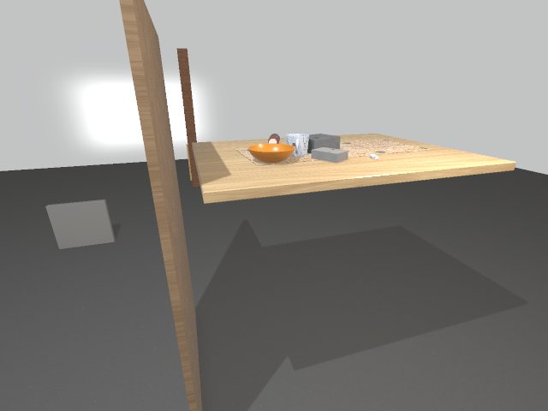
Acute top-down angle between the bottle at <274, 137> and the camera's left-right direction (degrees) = 86
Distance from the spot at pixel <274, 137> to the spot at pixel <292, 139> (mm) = 175
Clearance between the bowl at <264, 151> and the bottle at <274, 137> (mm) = 130
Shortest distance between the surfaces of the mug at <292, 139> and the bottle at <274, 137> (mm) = 87
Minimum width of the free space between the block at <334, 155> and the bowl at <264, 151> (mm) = 58
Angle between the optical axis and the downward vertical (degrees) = 68
